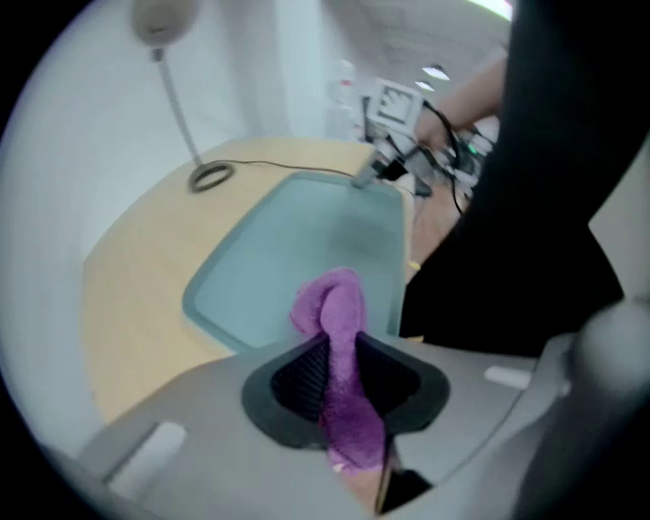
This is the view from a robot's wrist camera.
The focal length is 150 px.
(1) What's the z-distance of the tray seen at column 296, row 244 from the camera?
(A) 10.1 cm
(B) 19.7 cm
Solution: (B) 19.7 cm
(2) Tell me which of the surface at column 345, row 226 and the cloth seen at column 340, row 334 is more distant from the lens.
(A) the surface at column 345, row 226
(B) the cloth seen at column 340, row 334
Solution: (A) the surface at column 345, row 226
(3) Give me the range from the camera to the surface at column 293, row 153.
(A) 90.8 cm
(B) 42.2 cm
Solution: (B) 42.2 cm
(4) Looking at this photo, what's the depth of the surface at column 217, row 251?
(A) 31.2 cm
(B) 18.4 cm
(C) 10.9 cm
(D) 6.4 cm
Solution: (B) 18.4 cm
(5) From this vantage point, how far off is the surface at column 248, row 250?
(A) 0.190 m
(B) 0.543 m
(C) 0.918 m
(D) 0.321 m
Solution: (A) 0.190 m
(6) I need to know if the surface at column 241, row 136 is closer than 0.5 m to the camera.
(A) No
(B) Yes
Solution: (A) No
